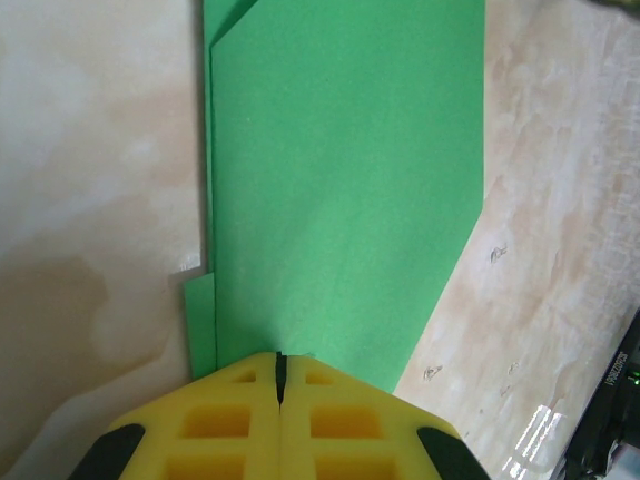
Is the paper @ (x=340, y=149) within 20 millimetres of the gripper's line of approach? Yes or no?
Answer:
No.
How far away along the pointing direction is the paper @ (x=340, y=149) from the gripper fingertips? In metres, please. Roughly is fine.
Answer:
Estimated 0.02 metres.
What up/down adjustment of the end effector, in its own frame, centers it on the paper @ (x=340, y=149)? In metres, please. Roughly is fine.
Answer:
You'd move 0.04 metres up.
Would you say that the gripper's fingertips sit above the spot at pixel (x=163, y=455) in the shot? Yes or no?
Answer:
Yes.
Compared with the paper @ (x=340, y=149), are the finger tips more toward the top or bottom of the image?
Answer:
The finger tips are nearer the bottom of the image than the paper @ (x=340, y=149).
